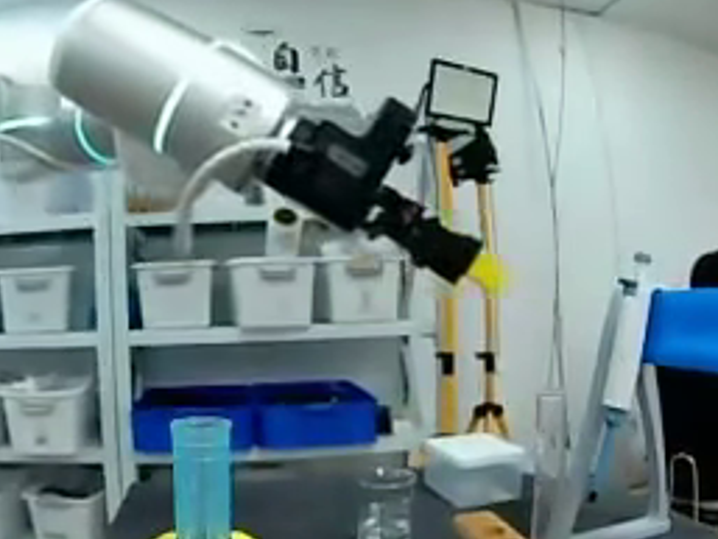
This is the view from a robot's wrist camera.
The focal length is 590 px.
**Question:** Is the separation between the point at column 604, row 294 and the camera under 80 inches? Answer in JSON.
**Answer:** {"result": false}

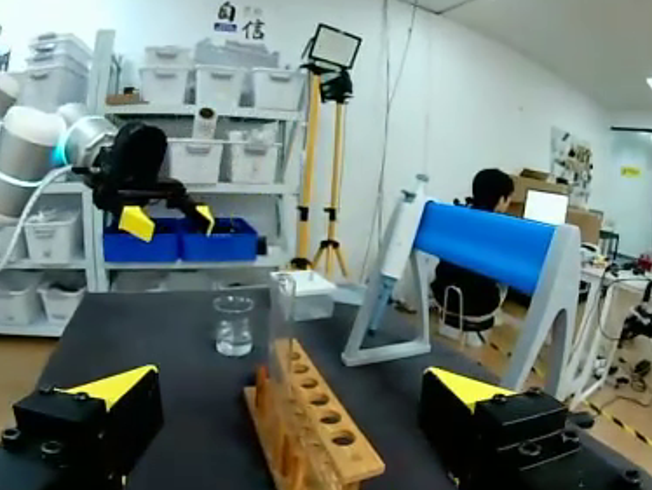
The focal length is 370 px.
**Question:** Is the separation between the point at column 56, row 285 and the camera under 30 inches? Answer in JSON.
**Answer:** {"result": false}

